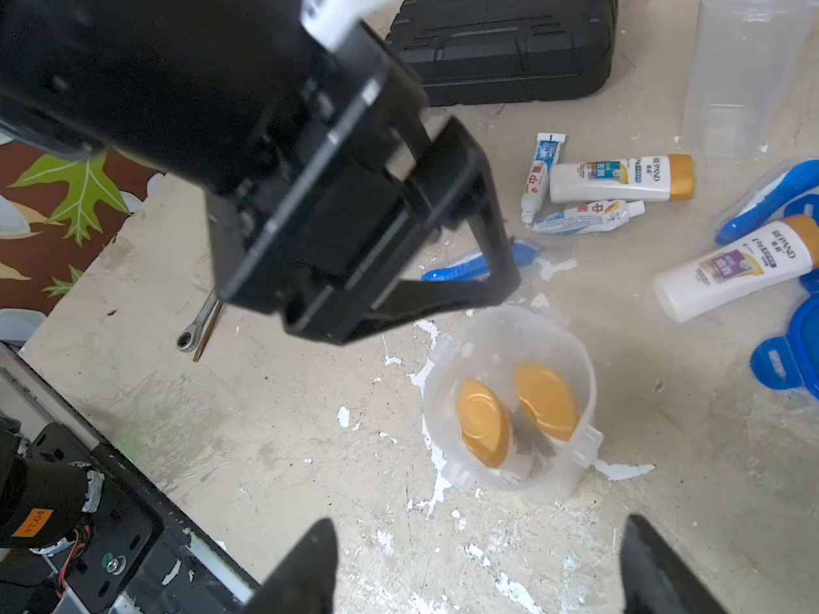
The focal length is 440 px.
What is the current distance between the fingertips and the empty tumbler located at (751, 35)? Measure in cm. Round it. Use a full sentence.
The straight-line distance between the gripper tips and the empty tumbler located at (751, 35) is 33 cm.
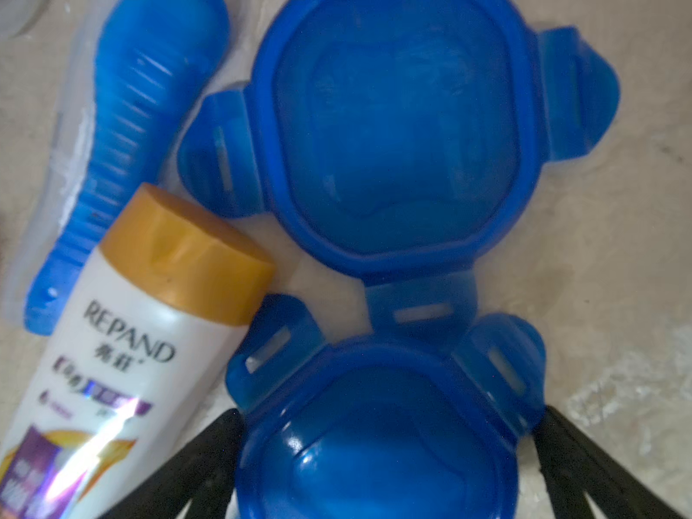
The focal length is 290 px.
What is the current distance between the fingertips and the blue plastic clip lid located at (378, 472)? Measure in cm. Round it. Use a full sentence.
The straight-line distance between the gripper tips and the blue plastic clip lid located at (378, 472) is 2 cm.
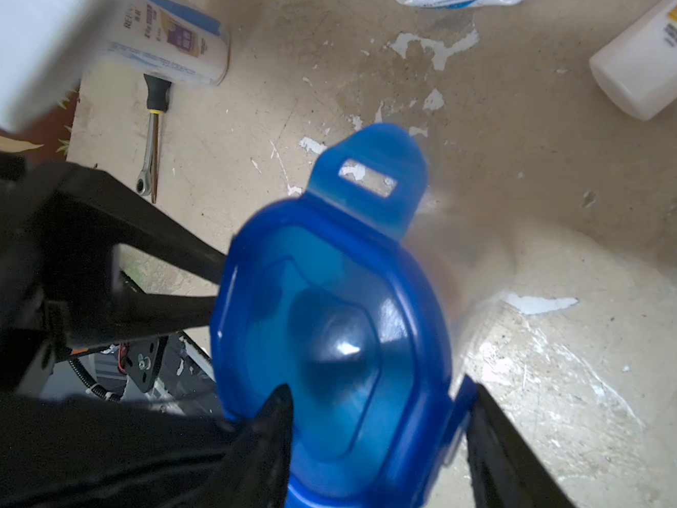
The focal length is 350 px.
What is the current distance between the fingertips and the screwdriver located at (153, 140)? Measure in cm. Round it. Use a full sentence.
The straight-line distance between the gripper tips and the screwdriver located at (153, 140) is 42 cm.
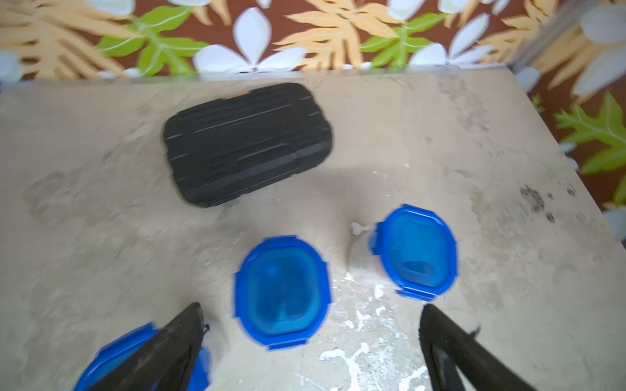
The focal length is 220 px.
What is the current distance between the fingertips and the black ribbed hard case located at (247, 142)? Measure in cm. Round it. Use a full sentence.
The straight-line distance between the gripper tips and the black ribbed hard case located at (247, 142) is 28 cm.
